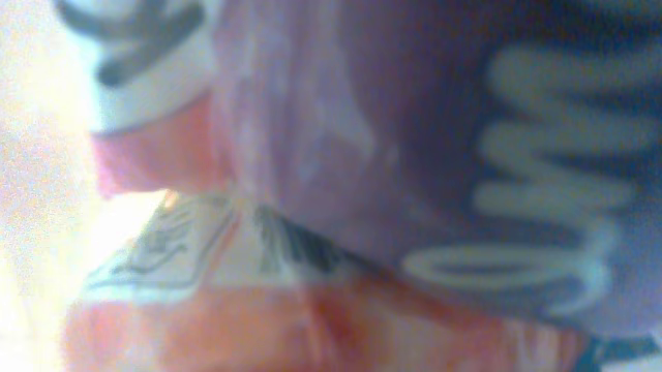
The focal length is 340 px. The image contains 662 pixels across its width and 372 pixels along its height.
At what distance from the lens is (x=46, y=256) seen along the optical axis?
31.0 cm

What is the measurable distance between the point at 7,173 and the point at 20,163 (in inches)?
0.52

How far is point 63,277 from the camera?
0.313 meters

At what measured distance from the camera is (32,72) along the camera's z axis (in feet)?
0.982

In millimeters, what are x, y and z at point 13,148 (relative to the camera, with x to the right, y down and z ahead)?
(-289, -34, 301)

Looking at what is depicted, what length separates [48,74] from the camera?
0.301m

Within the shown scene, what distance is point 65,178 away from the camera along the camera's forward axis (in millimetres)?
309

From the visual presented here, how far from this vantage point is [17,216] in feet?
0.999

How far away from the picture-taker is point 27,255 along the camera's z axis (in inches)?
12.12

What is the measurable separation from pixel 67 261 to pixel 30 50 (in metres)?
0.195

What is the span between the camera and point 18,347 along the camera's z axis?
0.312m

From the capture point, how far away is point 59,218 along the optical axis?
0.310 meters

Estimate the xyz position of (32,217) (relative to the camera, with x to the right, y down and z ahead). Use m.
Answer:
(-0.277, 0.029, 0.306)

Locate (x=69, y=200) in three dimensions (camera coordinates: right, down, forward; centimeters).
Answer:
(-24.6, 1.4, 31.0)

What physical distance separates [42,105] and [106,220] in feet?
0.384

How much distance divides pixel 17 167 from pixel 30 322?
0.145 meters
